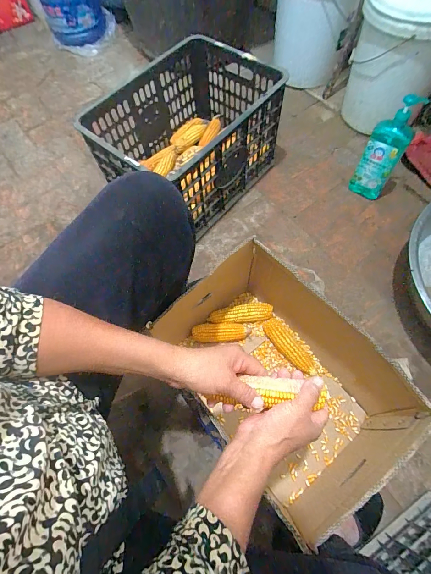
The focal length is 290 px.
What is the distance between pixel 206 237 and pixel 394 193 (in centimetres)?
65.7

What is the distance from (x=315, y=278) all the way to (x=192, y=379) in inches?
12.43

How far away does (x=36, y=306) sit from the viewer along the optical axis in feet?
1.009

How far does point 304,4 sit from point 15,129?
122.7 centimetres

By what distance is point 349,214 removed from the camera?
3.166ft

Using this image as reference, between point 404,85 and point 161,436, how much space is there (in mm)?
1327

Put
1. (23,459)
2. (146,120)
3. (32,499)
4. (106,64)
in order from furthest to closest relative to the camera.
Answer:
(106,64) → (146,120) → (23,459) → (32,499)

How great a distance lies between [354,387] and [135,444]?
1.741 ft

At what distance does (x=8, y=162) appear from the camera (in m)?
1.128

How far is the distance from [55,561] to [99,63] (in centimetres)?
177.1

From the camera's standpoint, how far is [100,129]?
2.728 ft

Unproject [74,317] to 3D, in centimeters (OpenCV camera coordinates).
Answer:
(-15.5, 3.4, 32.4)

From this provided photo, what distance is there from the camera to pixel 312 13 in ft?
3.822

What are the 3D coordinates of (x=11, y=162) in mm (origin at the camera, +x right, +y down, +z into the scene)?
(-775, -470, 1133)

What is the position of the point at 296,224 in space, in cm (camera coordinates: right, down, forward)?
(26.1, -19.7, 94.3)

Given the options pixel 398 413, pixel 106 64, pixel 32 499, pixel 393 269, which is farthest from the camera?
pixel 106 64

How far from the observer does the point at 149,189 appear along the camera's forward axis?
1.190 ft

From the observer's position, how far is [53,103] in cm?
128.9

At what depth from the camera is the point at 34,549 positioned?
0.625ft

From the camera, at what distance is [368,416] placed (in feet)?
2.137

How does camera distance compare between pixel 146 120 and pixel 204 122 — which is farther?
pixel 204 122

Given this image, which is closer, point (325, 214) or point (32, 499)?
point (32, 499)

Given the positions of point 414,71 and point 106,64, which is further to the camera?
point 106,64
